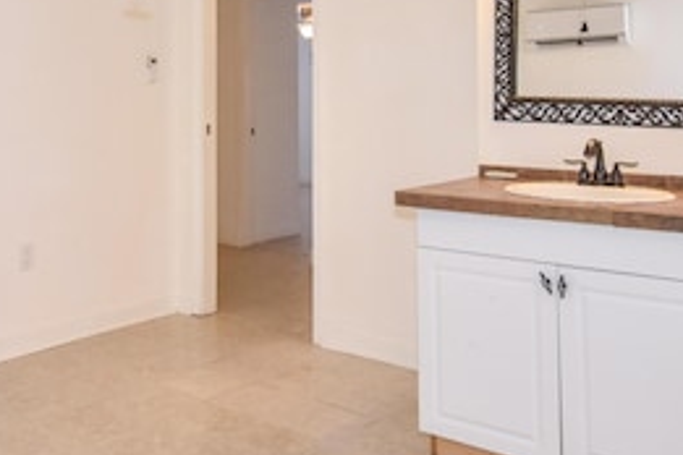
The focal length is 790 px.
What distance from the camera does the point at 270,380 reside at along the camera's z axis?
11.7 feet

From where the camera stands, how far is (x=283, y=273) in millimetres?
5801

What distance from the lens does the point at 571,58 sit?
3.08m

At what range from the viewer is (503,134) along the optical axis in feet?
10.7

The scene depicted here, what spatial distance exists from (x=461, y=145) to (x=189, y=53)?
170 cm

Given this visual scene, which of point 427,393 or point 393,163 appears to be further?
point 393,163

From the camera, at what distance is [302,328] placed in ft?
14.4

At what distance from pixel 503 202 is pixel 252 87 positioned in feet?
14.6

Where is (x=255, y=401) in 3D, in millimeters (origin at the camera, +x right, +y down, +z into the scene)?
(-371, 702, 3320)

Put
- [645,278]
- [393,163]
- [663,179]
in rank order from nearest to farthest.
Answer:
[645,278]
[663,179]
[393,163]

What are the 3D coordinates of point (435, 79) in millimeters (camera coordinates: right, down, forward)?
(403, -674, 3643)

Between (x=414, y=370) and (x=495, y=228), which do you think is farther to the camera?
(x=414, y=370)

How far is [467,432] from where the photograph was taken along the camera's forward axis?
2.76m

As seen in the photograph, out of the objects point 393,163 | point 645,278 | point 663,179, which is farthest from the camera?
point 393,163

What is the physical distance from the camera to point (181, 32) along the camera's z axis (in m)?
4.39

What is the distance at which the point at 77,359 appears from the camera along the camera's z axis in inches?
145

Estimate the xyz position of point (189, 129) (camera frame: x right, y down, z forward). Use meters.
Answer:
(-0.88, -0.57, 4.45)

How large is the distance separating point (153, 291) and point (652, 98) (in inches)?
108

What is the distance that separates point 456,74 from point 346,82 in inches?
21.3

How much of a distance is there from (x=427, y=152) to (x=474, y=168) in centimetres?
22

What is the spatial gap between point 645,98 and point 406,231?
123 centimetres

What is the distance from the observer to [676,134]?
2.93 metres
